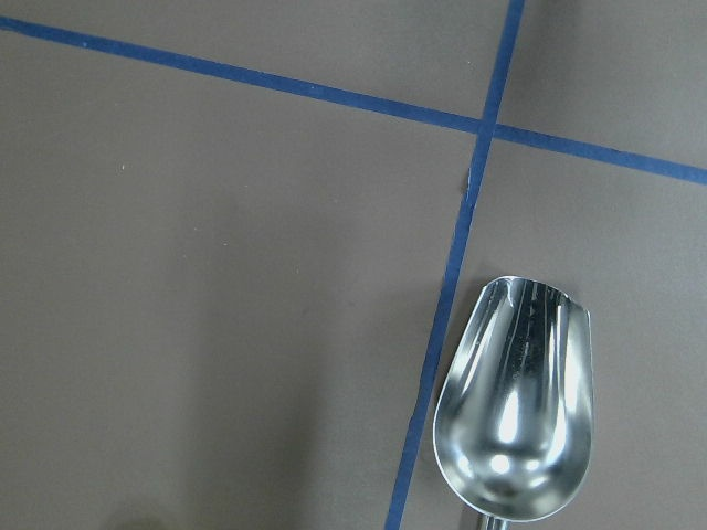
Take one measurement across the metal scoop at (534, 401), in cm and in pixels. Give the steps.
Real span ≈ 10.0 cm
Edges: (438, 401), (592, 401)
Apparent span = 592 - 438 = 154 px
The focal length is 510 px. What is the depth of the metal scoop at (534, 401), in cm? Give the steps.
Depth = focal length * real span / apparent span = 510 * 10.0 / 154 = 33.1 cm
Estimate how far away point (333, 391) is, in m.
0.356
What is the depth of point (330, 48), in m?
0.353
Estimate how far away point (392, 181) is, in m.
0.353
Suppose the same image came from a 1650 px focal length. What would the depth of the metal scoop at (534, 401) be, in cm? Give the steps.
Depth = focal length * real span / apparent span = 1650 * 10.0 / 154 = 107.1 cm
